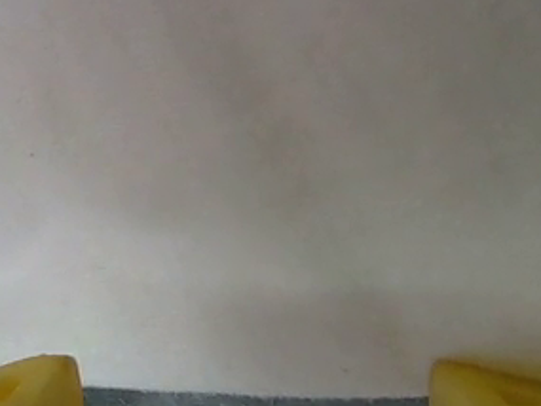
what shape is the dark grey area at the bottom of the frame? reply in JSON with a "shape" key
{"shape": "thin horizontal strip"}

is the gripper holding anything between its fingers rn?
No, nothing held

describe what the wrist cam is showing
A plain, pale whitish surface fills almost the whole view, with two yellow gripper fingertips in the bottom corners and a thin dark grey strip along the bottom edge.

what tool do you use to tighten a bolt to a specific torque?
A torque wrench

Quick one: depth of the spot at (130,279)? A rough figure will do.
about 126 millimeters

